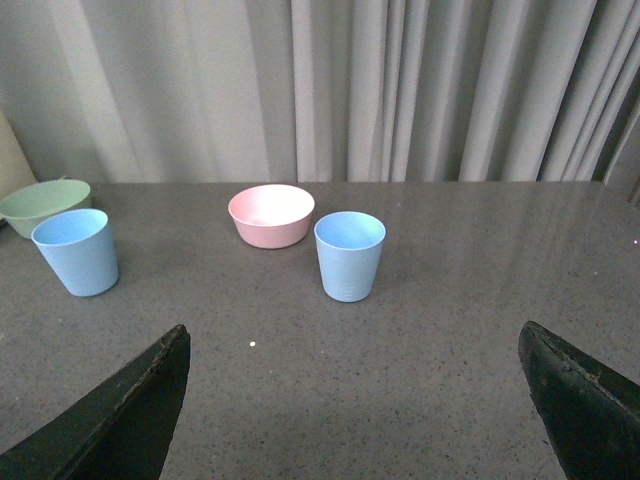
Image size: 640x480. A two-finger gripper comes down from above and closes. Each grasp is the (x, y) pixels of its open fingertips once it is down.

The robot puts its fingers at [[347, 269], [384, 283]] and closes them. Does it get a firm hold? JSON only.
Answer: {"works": false, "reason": "finger_hits_object"}

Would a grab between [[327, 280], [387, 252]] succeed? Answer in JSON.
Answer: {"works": true}

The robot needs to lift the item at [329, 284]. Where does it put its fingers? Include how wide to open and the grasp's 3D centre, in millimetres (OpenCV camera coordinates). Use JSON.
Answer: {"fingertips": [[316, 268], [384, 259]], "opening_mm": 76, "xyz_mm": [33, 21, 429]}

